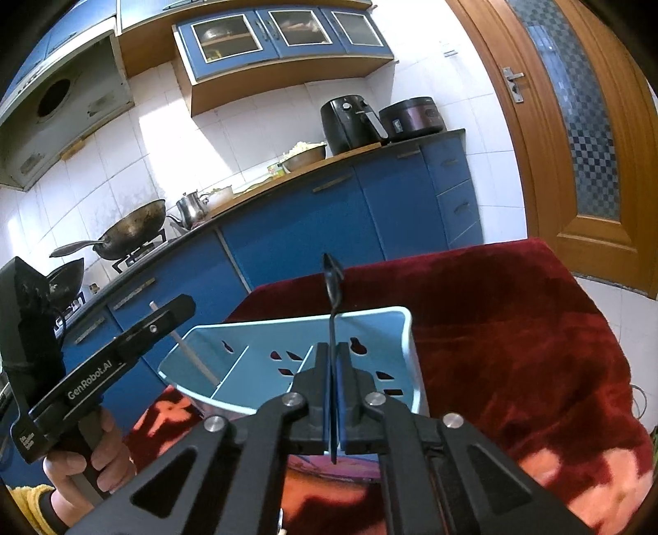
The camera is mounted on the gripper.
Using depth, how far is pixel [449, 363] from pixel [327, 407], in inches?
I get 6.3 in.

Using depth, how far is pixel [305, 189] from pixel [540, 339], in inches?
I get 26.7 in.

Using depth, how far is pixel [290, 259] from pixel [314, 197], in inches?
I get 7.8 in.

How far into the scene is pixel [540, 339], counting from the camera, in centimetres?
The camera is 15.6 cm from pixel [540, 339].

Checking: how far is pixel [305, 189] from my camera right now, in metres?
Its depth is about 0.697 m.

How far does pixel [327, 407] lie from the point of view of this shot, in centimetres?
Somewhere near 7.7 cm.

